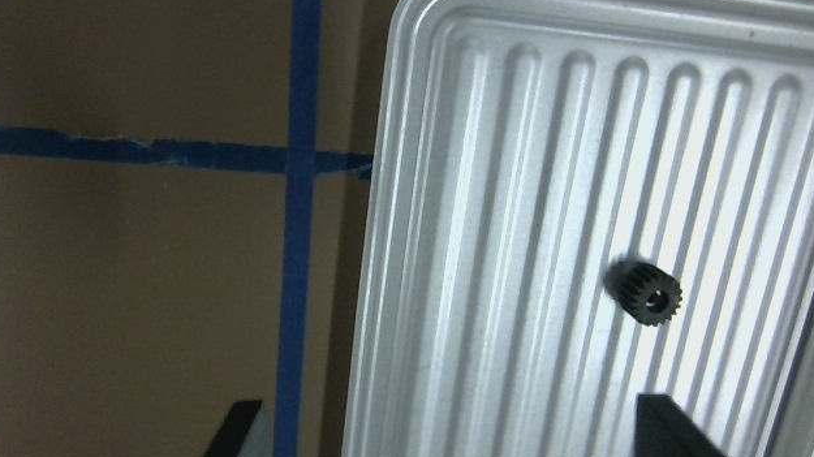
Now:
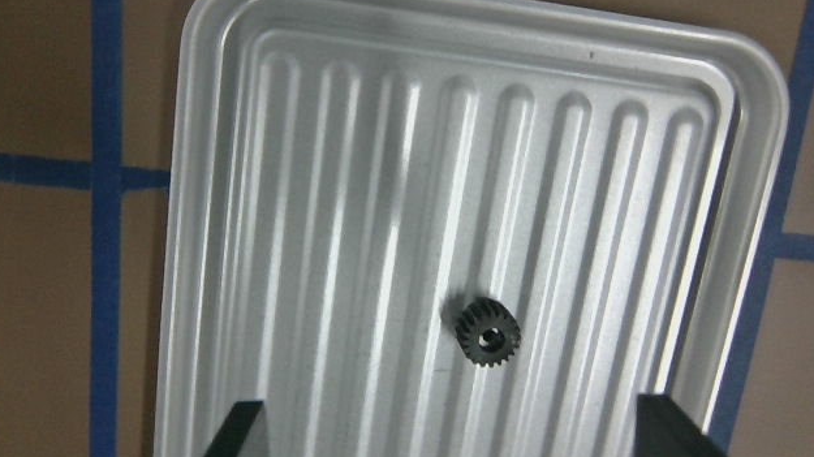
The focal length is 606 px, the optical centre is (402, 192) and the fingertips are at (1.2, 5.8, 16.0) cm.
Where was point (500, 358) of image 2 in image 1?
[664, 318]
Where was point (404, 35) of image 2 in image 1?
[584, 20]
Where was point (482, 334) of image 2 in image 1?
[649, 295]
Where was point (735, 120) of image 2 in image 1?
out of view
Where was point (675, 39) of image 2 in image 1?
out of view
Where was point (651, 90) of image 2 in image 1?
[805, 65]
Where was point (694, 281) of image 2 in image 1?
out of view
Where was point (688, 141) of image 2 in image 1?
out of view
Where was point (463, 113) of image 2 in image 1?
[633, 93]
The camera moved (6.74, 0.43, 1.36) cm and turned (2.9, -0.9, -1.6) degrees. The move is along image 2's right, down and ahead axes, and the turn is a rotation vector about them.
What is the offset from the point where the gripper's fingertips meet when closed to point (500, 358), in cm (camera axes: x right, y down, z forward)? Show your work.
Match in image 1: (664, 318)
Lens distortion: small
Without the rotation = (664, 318) rotated by (-2.9, 0.9, 1.6) degrees = (675, 359)
Disparity in x = 675 - 500 = 175 px
Pixels from centre = 675 - 402 = 273 px
Depth = (focal length * move right - pixels from centre * move ahead) / disparity = (606 * 6.74 - 273 * 1.36) / 175 = (4084.44 - 371.28) / 175 = 3713.16 / 175 = 21.2 cm
Right of the camera = (x - centre x) * depth / focal length = (500 - 402) * 21.2 / 606 = 3.4 cm
Down from the camera = (y - centre y) * depth / focal length = (358 - 192) * 21.2 / 606 = 5.8 cm
From the fingertips = (right, down, depth) - fingertips = (3.4, 5.8, 21.2) - (1.2, 5.8, 16.0) = (2.2, 0.0, 5.2) cm
Between the fingers? no
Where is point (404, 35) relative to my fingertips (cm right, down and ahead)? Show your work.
Match in image 1: (584, 20)
Lens distortion: small
Without the rotation = (584, 20) rotated by (-2.9, 0.9, 1.6) degrees = (596, 57)
Disparity in x = 596 - 404 = 192 px
Pixels from centre = 596 - 402 = 194 px
Depth = (focal length * move right - pixels from centre * move ahead) / disparity = (606 * 6.74 - 194 * 1.36) / 192 = (4084.44 - 263.84) / 192 = 3820.6 / 192 = 19.9 cm
Right of the camera = (x - centre x) * depth / focal length = (404 - 402) * 19.9 / 606 = 0.1 cm
Down from the camera = (y - centre y) * depth / focal length = (35 - 192) * 19.9 / 606 = -5.2 cm
From the fingertips = (right, down, depth) - fingertips = (0.1, -5.2, 19.9) - (1.2, 5.8, 16.0) = (-1.1, -11.0, 3.9) cm
Between the fingers? no
